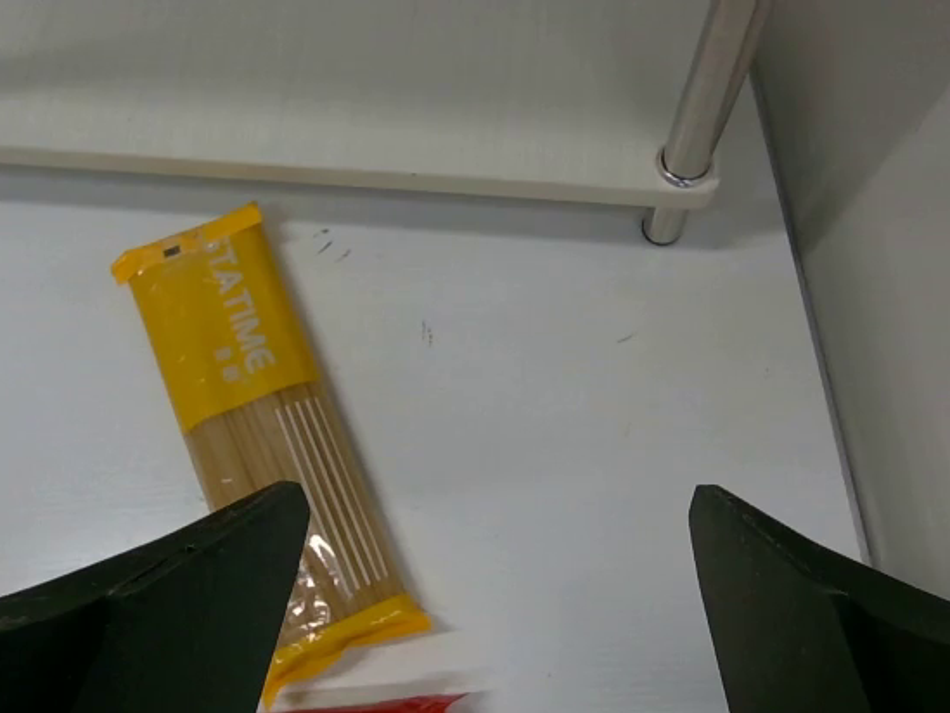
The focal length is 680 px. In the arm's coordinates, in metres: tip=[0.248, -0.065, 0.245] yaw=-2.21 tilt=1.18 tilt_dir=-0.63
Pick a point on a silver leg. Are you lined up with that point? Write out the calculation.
Silver leg: pixel (715, 85)
Spot straight below the gripper: (517, 574)
Error right in the picture: about 0.089 m
Error up in the picture: about 0.203 m
Picture right, in the arm's axes = (cos(yaw), sin(yaw)) = (cos(-2.21), sin(-2.21)) = (-0.597, -0.803)
Picture up, in the arm's axes = (-sin(yaw), cos(yaw)) = (0.803, -0.597)
Move = error right * picture right + error up * picture up = 0.089 * (-0.597, -0.803) + 0.203 * (0.803, -0.597) = (0.110, -0.193) m
Target = tip + move = (0.248, -0.065) + (0.110, -0.193) = (0.358, -0.258) m
Length of the move = sqrt(0.110^2 + (-0.193)^2) = 0.222 m
Lined up (within 0.02 m)? 0.222 >= 0.02, so no
